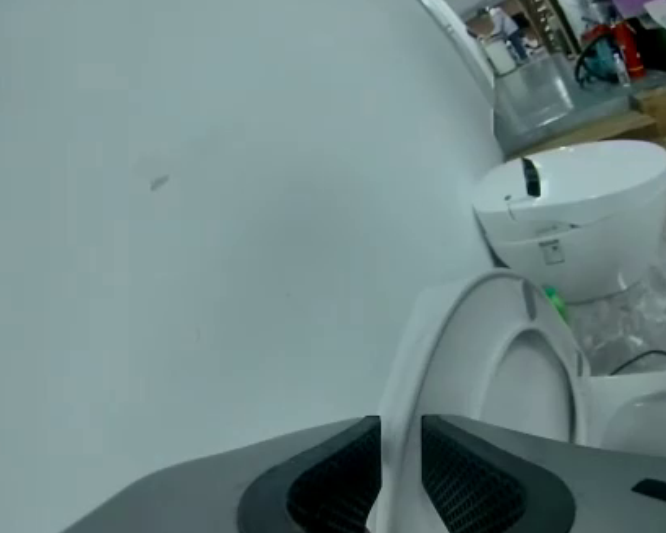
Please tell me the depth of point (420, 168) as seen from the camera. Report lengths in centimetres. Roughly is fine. Approximately 59 cm.
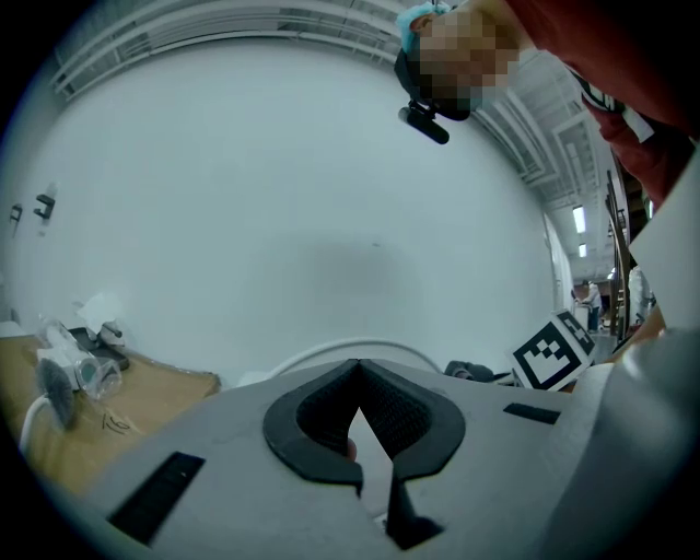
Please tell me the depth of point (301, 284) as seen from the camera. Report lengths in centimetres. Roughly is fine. Approximately 39 cm.
